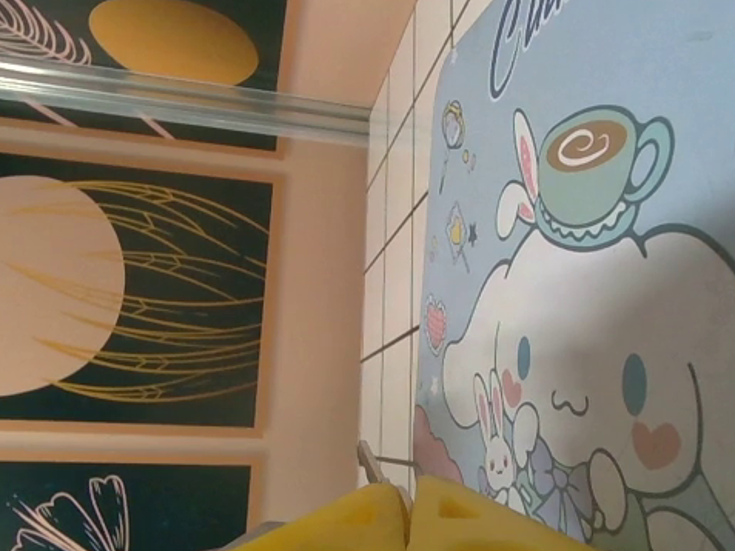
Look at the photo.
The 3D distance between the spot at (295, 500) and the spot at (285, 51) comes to 0.514 metres.
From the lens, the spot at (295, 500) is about 0.699 metres away.
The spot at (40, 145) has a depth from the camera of 0.744 metres.
